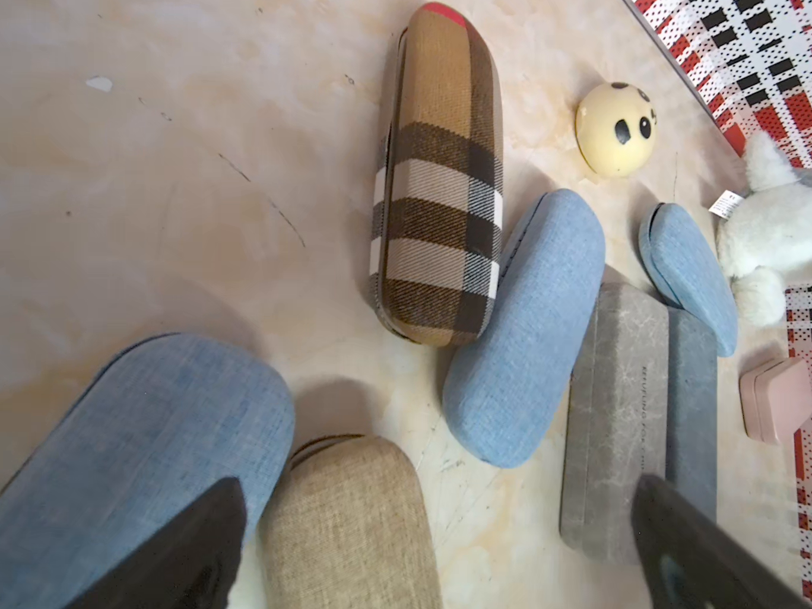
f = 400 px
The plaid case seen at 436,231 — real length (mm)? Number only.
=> 153
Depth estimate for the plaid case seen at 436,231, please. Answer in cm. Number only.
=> 17.0
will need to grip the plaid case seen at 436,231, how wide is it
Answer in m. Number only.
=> 0.059
